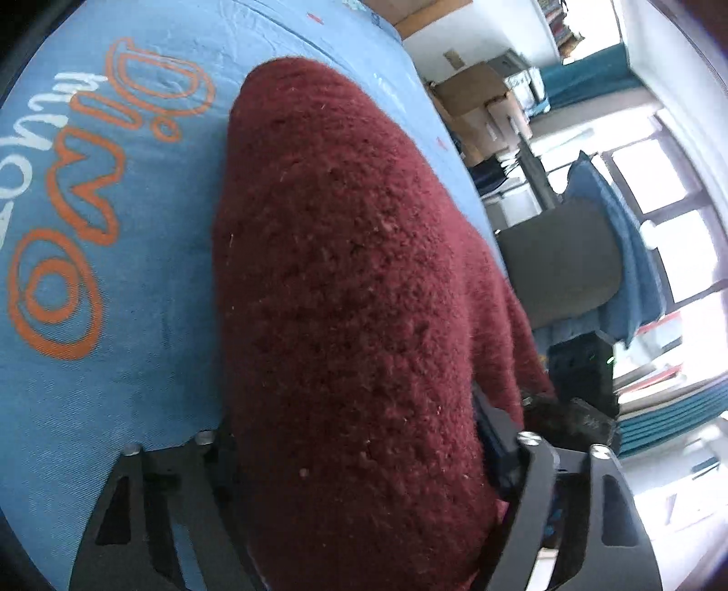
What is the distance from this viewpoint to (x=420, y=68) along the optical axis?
1296 mm

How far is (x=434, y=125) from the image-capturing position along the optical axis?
607 mm

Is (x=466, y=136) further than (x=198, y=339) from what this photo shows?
Yes

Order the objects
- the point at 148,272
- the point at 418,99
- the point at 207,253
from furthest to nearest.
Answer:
the point at 418,99
the point at 207,253
the point at 148,272

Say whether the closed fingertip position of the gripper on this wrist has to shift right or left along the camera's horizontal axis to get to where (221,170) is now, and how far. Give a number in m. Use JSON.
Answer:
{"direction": "left", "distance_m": 0.092}

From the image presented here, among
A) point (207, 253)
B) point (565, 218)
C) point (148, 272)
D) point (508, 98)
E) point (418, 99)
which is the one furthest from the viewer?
point (508, 98)

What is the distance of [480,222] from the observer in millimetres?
589

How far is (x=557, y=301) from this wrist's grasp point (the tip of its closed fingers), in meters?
1.008

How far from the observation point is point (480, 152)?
160.7 cm

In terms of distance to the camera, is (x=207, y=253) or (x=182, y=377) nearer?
(x=182, y=377)

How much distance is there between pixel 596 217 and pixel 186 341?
3.765 ft

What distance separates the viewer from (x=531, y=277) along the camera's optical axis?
36.59 inches

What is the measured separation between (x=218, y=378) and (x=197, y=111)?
6.94 inches

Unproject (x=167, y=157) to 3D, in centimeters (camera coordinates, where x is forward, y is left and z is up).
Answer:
(11.5, 11.7, 8.6)

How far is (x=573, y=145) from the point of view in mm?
1427

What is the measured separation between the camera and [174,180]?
4.63 inches

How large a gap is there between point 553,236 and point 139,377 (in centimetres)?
114.1

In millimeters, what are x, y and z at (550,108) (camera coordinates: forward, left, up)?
(1339, -1341, 1454)

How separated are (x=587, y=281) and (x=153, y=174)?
3.661ft

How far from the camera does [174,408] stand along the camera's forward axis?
98 millimetres

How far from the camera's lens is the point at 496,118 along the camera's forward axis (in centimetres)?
127.9

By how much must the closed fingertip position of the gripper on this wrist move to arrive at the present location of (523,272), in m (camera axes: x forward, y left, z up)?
(0.822, -0.591, 0.163)

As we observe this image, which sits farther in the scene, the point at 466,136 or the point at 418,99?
the point at 466,136

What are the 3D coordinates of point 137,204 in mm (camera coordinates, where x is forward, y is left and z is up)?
(99, 118, 51)

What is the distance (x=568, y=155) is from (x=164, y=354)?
2435 mm

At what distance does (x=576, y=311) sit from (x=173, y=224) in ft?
3.611

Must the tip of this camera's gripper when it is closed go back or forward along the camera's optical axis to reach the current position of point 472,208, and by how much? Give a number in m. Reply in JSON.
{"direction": "forward", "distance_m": 0.439}
